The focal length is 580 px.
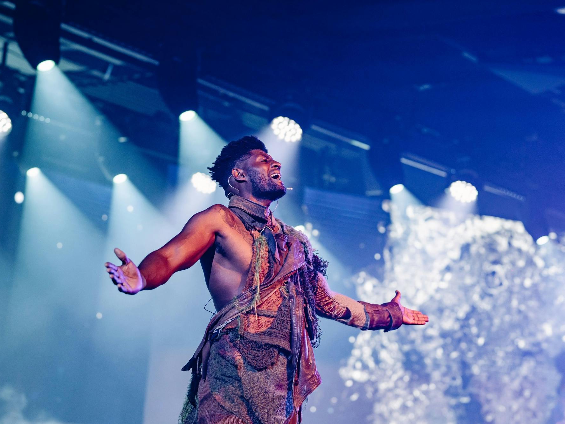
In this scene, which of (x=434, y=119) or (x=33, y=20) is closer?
(x=33, y=20)

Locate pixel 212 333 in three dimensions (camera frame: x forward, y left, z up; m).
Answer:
(2.50, 0.30, -0.52)

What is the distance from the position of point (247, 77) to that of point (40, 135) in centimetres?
303

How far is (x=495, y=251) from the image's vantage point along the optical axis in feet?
39.1

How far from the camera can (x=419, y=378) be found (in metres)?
10.7

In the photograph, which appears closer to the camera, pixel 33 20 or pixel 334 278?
pixel 33 20

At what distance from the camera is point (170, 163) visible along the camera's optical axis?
914 cm

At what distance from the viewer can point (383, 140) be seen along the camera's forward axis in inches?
365

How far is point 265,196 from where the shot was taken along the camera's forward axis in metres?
2.83

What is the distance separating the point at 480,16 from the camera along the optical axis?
6.62 meters

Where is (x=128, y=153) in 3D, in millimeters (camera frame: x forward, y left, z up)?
(8877, 2340, 890)

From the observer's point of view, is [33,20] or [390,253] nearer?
[33,20]

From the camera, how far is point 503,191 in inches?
474

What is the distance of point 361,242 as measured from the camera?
10.7 meters

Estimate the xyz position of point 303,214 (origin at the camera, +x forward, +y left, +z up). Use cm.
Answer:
(945, -34, -4)

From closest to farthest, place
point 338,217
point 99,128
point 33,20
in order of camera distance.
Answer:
1. point 33,20
2. point 99,128
3. point 338,217

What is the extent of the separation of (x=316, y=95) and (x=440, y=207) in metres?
4.36

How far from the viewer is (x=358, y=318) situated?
9.76 feet

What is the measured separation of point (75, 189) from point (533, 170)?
8208mm

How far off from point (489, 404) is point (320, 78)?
723cm

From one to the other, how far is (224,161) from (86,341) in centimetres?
692

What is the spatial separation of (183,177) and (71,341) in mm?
3027

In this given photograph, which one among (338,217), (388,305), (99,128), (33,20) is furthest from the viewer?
(338,217)
